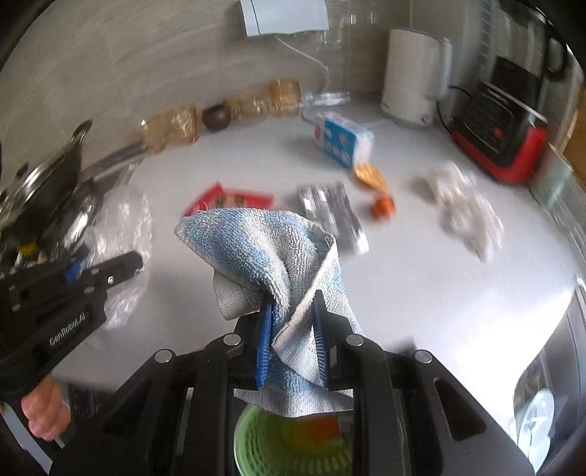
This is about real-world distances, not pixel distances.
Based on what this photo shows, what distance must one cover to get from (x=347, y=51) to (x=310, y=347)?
0.649 m

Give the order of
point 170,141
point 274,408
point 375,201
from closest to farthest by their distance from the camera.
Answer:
point 274,408
point 375,201
point 170,141

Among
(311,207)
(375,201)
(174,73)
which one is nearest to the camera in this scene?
(375,201)

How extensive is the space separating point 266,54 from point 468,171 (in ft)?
1.731

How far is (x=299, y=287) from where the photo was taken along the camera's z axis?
12.1cm

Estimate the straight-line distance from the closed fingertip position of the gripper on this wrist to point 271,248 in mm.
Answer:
35

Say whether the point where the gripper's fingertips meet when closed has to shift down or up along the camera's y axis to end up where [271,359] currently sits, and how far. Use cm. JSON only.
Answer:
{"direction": "down", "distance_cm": 2.6}

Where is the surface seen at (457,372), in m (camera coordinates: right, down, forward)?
(0.170, 0.135, 0.155)

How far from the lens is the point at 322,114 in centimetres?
34.6

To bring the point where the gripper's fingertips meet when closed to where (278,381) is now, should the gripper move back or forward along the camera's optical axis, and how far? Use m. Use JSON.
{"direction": "back", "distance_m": 0.025}

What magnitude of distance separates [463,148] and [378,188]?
33.0cm

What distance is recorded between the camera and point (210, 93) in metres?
0.448

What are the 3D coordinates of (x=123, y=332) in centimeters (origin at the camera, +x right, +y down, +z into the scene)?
(-21.4, 11.6, 20.8)

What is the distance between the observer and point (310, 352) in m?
0.109

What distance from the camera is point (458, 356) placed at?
165mm

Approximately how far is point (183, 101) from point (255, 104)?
0.194 m

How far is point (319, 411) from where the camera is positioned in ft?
0.325

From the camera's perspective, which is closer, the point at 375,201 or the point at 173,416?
the point at 173,416

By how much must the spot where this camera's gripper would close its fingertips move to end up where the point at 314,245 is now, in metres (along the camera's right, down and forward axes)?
(0.013, -0.034, 0.009)

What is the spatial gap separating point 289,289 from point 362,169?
26.9 centimetres

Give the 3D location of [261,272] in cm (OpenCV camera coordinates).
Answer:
(-1.6, 1.7, 11.9)

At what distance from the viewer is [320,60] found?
436 mm

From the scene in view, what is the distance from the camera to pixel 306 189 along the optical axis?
311 mm

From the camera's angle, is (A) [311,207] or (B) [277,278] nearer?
(B) [277,278]

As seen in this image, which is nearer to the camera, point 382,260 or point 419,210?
point 382,260

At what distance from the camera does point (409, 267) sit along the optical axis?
235 millimetres

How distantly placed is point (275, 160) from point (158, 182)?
241 millimetres
